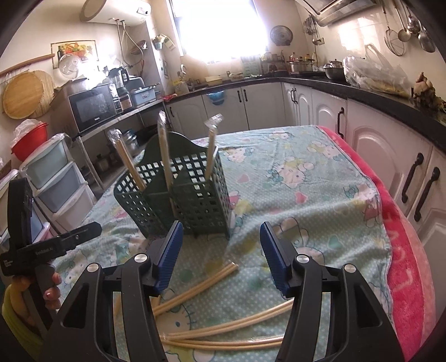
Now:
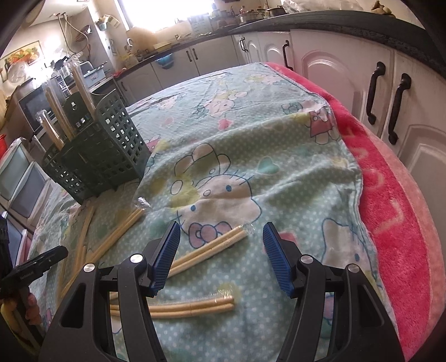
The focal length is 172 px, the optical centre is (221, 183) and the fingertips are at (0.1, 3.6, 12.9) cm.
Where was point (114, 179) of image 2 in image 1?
[199, 228]
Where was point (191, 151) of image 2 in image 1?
[280, 222]
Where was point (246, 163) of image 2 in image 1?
[320, 238]
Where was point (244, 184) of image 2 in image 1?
[321, 256]
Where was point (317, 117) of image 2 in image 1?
[370, 205]
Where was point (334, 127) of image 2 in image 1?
[379, 214]
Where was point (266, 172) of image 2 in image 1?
[334, 248]
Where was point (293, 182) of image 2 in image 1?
[352, 258]
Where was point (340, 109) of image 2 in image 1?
[385, 195]
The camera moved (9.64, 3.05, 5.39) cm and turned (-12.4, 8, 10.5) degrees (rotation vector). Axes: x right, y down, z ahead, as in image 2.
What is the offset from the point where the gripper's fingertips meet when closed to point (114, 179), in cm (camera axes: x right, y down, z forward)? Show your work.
In image 1: (199, 228)
Lens distortion: too large to triangulate
Depth by eye ≈ 22.4 cm
Right of the camera ≈ -16.3 cm
Down from the camera ≈ -0.7 cm
Offset = (right, down, depth) - fingertips = (-16.3, -0.7, 22.4) - (0.1, 3.6, 12.9) = (-16.4, -4.3, 9.5) cm
Between the fingers? no
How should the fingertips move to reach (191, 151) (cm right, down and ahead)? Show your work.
In image 1: (280, 222)
Lens distortion: too large to triangulate
Depth by eye ≈ 21.3 cm
Right of the camera ≈ -3.8 cm
Down from the camera ≈ -4.1 cm
Offset = (right, down, depth) - fingertips = (-3.8, -4.1, 21.3) - (0.1, 3.6, 12.9) = (-3.9, -7.7, 8.4) cm
Between the fingers? no
